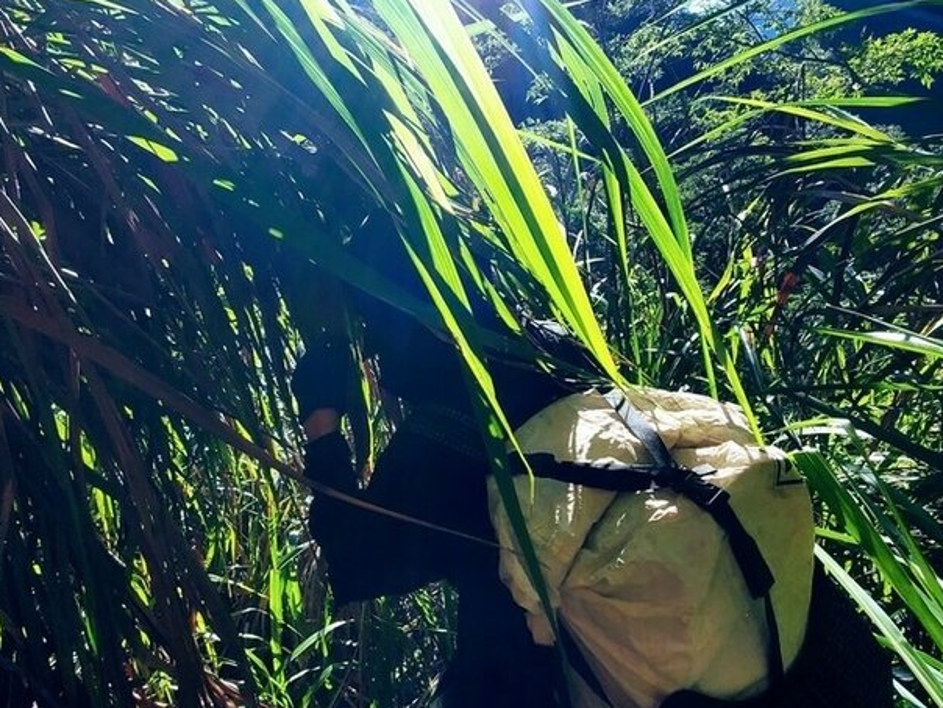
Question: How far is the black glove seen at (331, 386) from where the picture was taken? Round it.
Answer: 1.4 metres.

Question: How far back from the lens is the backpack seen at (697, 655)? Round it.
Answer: 1.2 metres.

